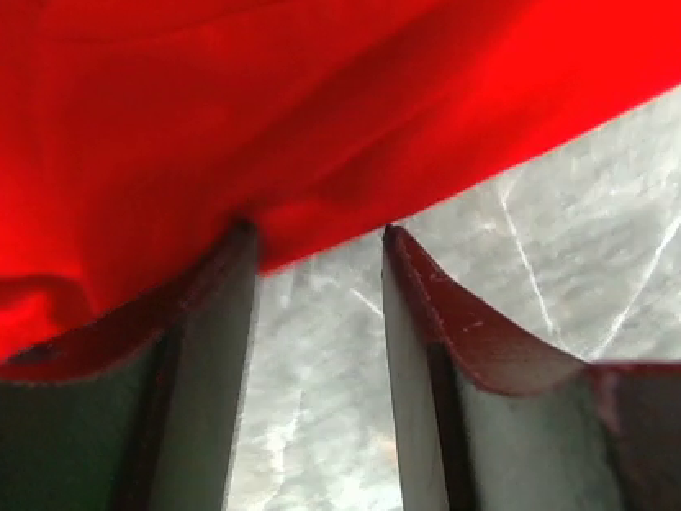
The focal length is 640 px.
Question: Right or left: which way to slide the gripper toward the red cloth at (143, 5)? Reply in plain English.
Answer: Going by the photo, left.

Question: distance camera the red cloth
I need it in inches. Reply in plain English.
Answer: Roughly 4 inches from the viewpoint.

